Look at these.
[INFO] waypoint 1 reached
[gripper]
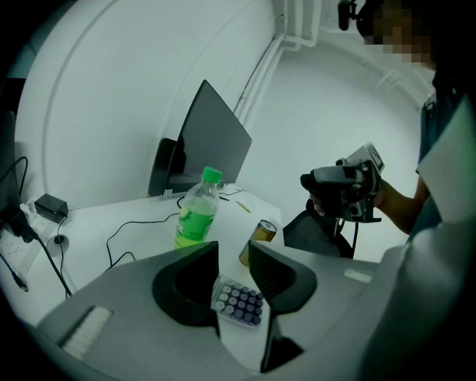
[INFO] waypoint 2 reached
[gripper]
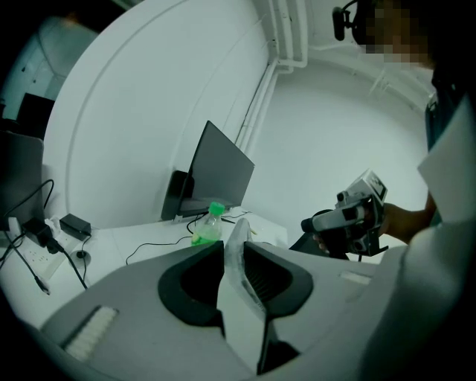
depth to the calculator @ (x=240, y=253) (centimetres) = 10.4
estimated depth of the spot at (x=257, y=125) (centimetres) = 113.2
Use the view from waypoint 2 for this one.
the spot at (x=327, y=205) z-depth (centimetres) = 99.7
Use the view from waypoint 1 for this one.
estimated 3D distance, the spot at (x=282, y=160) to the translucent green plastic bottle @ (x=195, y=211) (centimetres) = 113.8
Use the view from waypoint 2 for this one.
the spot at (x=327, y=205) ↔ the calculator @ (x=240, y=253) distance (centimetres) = 131.5
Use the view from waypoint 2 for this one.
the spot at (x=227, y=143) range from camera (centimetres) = 50.0
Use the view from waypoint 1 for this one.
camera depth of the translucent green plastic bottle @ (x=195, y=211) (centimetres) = 16.1
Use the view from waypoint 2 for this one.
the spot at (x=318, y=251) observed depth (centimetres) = 45.9
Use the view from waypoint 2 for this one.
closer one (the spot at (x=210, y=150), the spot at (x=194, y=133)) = spot at (x=210, y=150)
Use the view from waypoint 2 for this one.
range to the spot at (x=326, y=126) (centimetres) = 100.4
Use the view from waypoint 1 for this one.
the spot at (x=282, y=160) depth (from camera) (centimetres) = 110.7
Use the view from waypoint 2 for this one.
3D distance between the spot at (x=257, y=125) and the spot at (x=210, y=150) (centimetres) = 96.4
